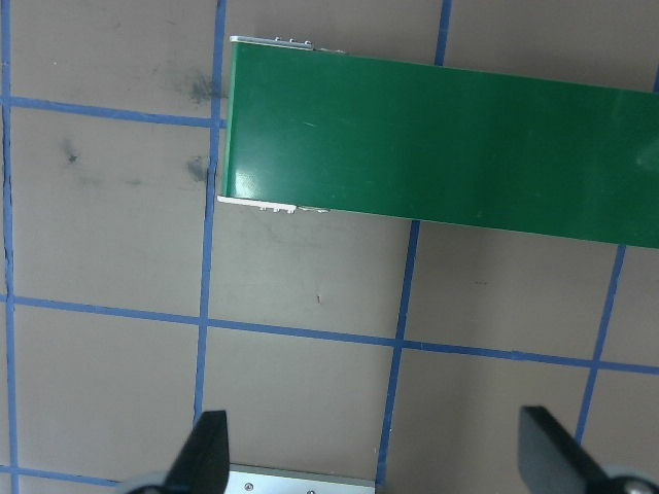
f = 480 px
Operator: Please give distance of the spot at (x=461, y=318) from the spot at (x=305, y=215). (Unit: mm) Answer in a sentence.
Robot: The direct distance between the spot at (x=461, y=318) and the spot at (x=305, y=215) works out to 224 millimetres.
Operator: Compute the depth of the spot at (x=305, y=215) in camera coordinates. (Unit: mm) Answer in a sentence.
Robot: In camera coordinates, the spot at (x=305, y=215) has a depth of 555 millimetres.
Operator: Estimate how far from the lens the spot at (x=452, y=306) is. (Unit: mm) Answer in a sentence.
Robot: The z-distance from the camera to the spot at (x=452, y=306) is 570 millimetres.
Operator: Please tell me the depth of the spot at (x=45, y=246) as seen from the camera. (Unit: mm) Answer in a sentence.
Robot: The z-distance from the camera to the spot at (x=45, y=246) is 571 millimetres.
